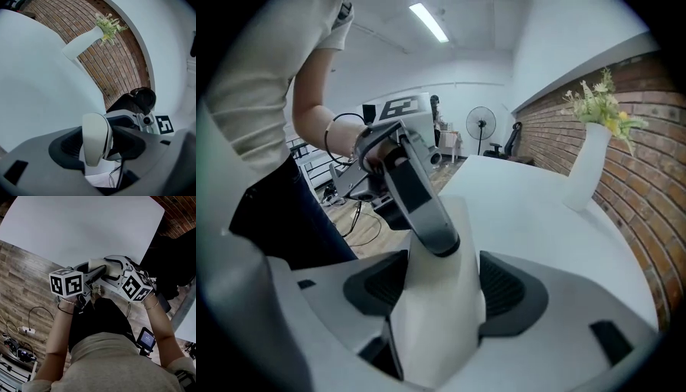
the spot at (526,101) distance from viewpoint	47.3 inches.
the spot at (394,105) distance from viewpoint	4.7 inches.
the standing fan at (481,126) distance from viewpoint	97.3 inches.
the spot at (534,214) distance from viewpoint	8.2 inches.
